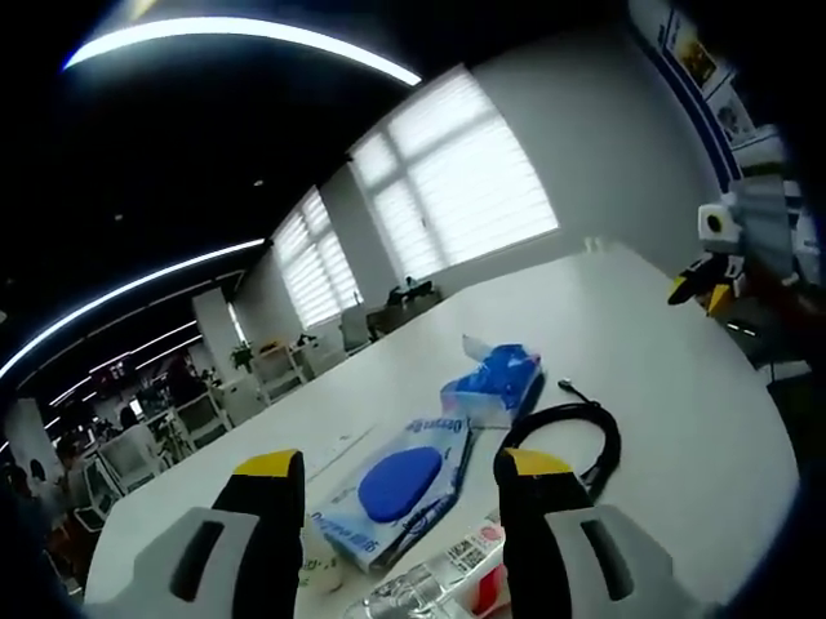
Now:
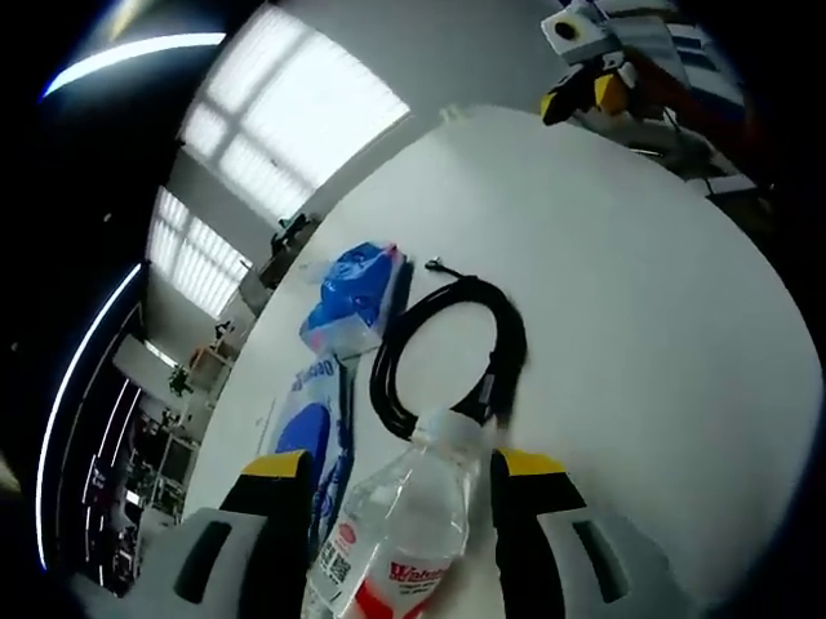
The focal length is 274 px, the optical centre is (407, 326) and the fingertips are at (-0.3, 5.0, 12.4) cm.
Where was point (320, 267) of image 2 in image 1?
[481, 347]
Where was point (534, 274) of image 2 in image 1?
[637, 416]
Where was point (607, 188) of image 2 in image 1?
[699, 366]
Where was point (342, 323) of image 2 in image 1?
[487, 397]
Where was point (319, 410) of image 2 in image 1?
[434, 454]
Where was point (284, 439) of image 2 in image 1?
[387, 462]
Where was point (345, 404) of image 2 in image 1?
[464, 458]
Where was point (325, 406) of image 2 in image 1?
[441, 453]
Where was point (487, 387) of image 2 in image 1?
[594, 474]
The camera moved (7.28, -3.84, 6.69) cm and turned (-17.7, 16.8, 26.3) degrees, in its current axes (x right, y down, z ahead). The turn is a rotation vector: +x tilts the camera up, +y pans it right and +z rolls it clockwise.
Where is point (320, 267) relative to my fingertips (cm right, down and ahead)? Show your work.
Same point in image 1: (481, 347)
Lens distortion: too large to triangulate
Depth ≈ 30.6 cm
Right of the camera ≈ -10.2 cm
Down from the camera ≈ -6.9 cm
Offset = (right, down, depth) - fingertips = (-10.2, -6.9, 30.6) - (-0.3, 5.0, 12.4) = (-9.9, -11.9, 18.2) cm
If I closed now, would that point be between the fingertips? no
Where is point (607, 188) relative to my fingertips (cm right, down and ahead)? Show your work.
Same point in image 1: (699, 366)
Lens distortion: too large to triangulate
Depth ≈ 17.8 cm
Right of the camera ≈ 18.5 cm
Down from the camera ≈ -12.8 cm
Offset = (right, down, depth) - fingertips = (18.5, -12.8, 17.8) - (-0.3, 5.0, 12.4) = (18.8, -17.8, 5.4) cm
If I closed now, would that point be between the fingertips? no
